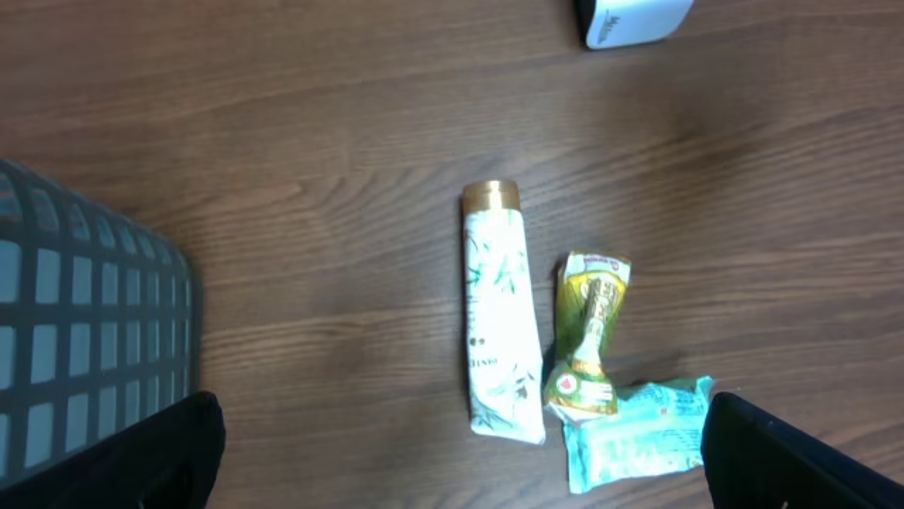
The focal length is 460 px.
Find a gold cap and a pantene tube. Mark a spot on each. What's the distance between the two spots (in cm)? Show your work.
Gold cap: at (488, 195), depth: about 37.6 cm
Pantene tube: at (503, 340), depth: about 35.9 cm
Offset in the image plane: about 11.5 cm
Depth offset = 37.6 - 35.9 = 1.7 cm
Total distance = sqrt(offset in the image plane^2 + depth offset^2) = sqrt(11.5^2 + 1.7^2) = 11.6 cm
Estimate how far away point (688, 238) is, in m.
0.418
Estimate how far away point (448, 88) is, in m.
0.433
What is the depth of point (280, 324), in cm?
40.3
